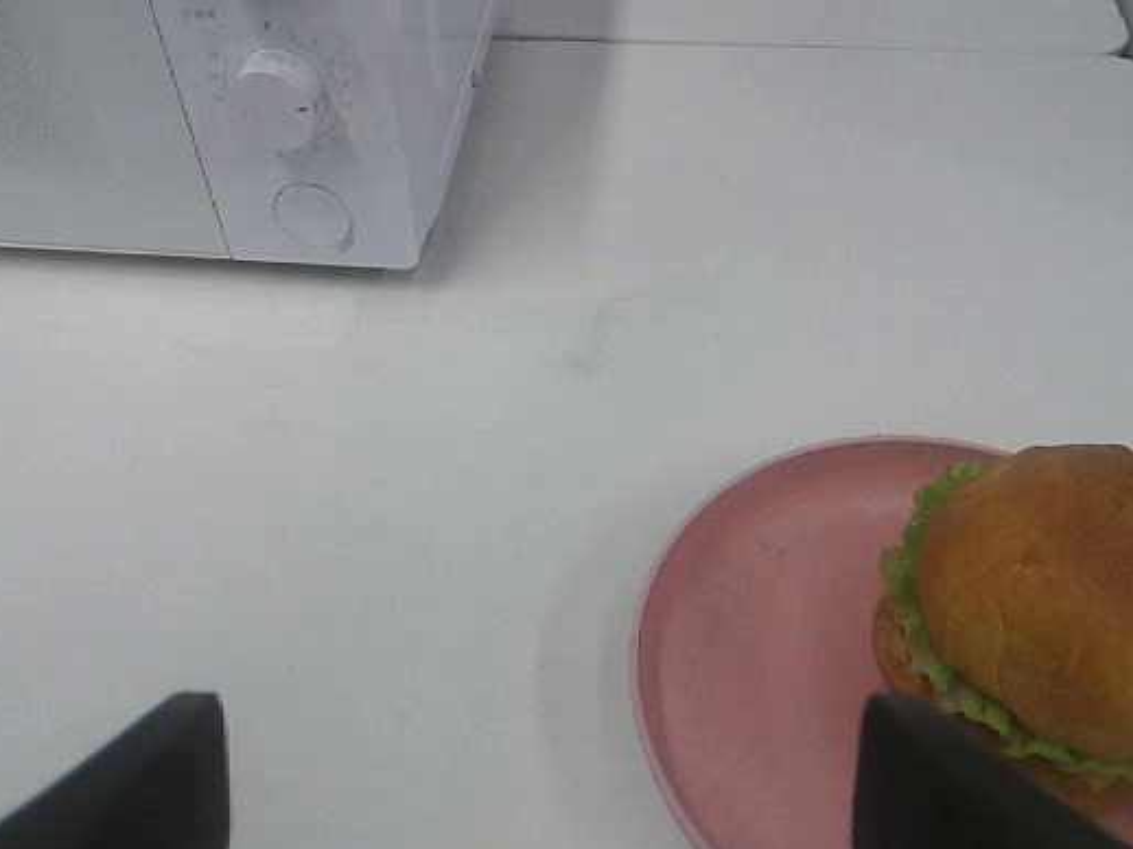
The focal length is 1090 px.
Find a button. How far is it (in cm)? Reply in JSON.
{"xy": [313, 213], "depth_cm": 50.5}
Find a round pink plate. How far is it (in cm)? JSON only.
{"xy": [764, 657], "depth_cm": 39.5}
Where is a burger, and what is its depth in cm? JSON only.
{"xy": [1075, 602], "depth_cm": 30.9}
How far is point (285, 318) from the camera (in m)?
0.529
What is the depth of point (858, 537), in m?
0.427
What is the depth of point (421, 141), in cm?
50.4
